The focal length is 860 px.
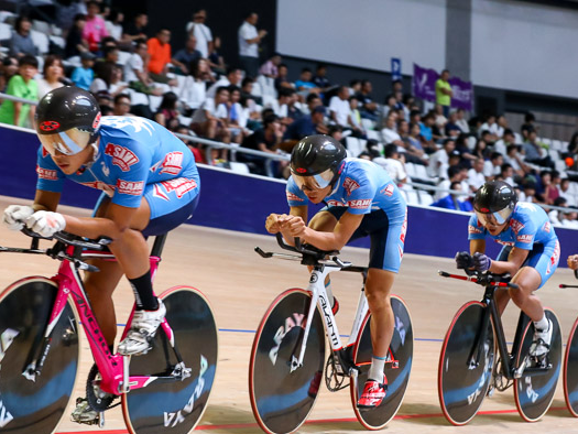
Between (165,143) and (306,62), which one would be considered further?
(306,62)

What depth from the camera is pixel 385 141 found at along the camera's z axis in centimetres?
1203

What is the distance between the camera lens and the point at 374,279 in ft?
12.5

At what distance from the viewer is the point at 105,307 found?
2951 mm

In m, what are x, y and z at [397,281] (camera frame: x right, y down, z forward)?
(1.08, 0.64, 8.53)

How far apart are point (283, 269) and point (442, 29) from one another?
1102 cm

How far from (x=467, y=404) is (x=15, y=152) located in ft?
15.7

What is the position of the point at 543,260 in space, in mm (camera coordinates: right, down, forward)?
(1414, 242, 4778)

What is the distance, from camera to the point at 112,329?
2973mm

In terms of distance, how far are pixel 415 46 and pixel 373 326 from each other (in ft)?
46.2

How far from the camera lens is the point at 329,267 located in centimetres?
365

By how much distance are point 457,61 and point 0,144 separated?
12259 millimetres

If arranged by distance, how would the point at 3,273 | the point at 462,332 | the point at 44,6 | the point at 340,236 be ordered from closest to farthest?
1. the point at 340,236
2. the point at 462,332
3. the point at 3,273
4. the point at 44,6

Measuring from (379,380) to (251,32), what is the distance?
347 inches

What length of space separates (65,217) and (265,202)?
6.90 m

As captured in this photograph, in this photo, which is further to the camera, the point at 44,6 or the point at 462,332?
the point at 44,6

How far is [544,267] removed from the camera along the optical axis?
4781 mm

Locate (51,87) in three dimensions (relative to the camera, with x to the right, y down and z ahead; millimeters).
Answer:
(-2035, -1107, 7319)

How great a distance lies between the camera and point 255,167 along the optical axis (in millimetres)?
9383

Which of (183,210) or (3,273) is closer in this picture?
(183,210)

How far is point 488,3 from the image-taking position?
1821cm

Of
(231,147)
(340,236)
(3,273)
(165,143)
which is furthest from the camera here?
(231,147)

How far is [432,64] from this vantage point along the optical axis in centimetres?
1740
